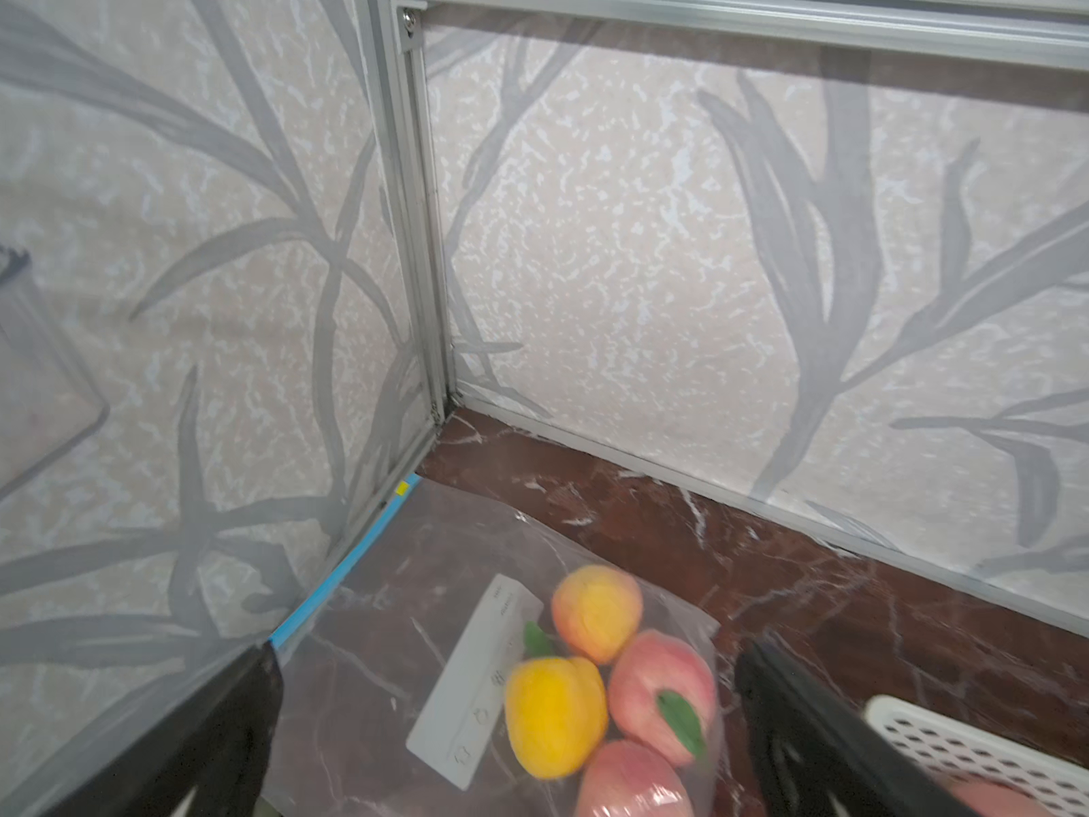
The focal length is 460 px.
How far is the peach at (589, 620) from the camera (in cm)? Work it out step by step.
Actual size ≈ 6.7 cm
Endpoints: (573, 650), (617, 570)
Apparent size = √((617 − 573)² + (650 − 570)²) = 91 px
Depth = focal length × actual size / apparent size = 460 × 6.7 / 91 = 33.9 cm
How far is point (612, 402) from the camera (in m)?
0.51
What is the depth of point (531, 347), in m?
0.51
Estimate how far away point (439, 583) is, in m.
0.43
